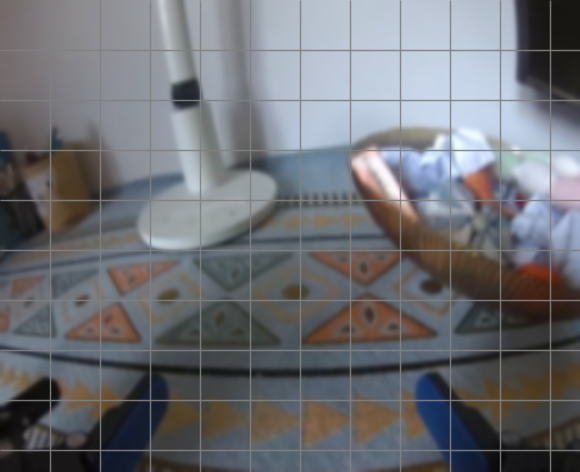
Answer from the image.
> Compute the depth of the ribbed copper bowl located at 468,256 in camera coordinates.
10.6 cm
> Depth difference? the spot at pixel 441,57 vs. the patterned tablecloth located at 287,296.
8.5 cm
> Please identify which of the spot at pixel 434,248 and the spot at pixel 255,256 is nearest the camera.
the spot at pixel 434,248
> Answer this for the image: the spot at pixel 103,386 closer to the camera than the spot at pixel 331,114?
yes
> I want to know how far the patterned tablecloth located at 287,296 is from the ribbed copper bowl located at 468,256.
9.8 cm
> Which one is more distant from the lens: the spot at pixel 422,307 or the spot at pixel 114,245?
the spot at pixel 114,245
